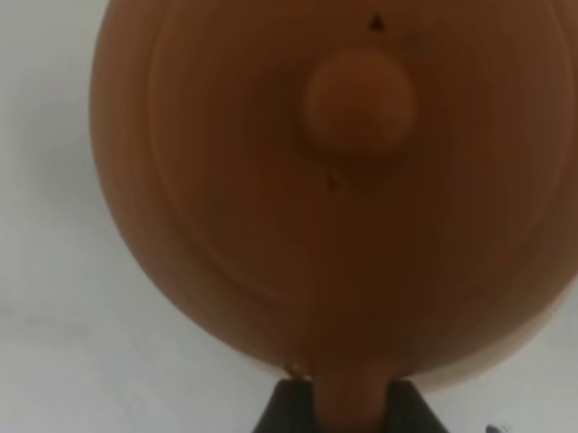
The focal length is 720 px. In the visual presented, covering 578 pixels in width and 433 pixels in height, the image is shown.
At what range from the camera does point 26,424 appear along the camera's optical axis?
21.0 cm

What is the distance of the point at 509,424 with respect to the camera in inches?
7.26

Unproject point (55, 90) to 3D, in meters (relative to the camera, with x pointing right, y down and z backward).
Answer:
(-0.061, -0.033, -0.193)

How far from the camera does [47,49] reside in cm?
19.2

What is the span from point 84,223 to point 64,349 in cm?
3.7

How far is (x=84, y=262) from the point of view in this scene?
0.655 ft

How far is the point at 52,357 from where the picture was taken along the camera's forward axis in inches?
8.10

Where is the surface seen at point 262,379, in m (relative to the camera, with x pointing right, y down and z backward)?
(-0.007, 0.043, -0.193)

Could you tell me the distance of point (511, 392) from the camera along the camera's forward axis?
0.18m

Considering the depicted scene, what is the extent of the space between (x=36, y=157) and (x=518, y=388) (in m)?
0.14

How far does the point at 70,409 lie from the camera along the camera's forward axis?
0.21m

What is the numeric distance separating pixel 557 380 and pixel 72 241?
0.13m

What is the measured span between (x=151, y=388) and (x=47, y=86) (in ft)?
0.28

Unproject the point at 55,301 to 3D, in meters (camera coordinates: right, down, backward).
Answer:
(-0.064, 0.023, -0.203)

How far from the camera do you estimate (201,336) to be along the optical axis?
0.20 metres

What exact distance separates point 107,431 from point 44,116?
0.09 meters

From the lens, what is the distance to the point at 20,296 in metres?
0.20
